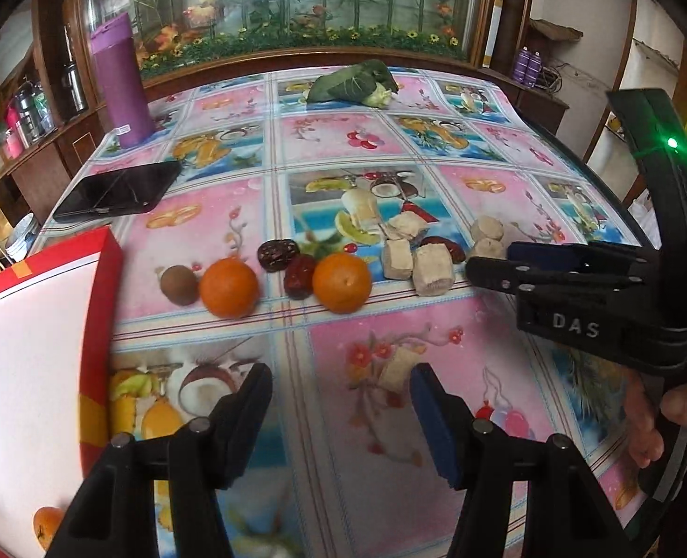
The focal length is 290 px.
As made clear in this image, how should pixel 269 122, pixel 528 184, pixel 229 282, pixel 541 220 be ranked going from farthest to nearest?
pixel 269 122 > pixel 528 184 > pixel 541 220 > pixel 229 282

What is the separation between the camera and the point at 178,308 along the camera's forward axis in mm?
153

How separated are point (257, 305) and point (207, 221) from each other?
91 millimetres

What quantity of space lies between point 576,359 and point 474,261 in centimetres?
10.2

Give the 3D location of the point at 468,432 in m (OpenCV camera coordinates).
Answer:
(0.037, 0.045, 0.070)

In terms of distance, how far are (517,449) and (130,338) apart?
0.199 meters

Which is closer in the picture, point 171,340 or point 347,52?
point 171,340

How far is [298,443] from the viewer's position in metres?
0.114

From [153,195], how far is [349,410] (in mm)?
239

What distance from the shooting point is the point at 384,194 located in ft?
0.735

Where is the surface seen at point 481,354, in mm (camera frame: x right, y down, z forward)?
(78, 41, 144)

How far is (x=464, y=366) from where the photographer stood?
140mm

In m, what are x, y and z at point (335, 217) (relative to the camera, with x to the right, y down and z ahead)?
(-0.006, -0.044, 0.205)

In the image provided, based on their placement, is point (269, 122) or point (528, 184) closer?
point (528, 184)

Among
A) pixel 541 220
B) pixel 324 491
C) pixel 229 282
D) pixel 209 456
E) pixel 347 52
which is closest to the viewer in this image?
pixel 209 456

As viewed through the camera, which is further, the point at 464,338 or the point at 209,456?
the point at 464,338

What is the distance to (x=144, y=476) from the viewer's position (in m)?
0.052

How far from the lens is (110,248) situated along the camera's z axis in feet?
0.498

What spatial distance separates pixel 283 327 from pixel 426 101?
1.465 feet

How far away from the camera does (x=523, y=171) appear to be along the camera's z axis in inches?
11.17

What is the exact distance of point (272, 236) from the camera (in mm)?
192

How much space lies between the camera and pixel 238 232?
0.633 feet

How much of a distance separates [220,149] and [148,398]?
257 mm
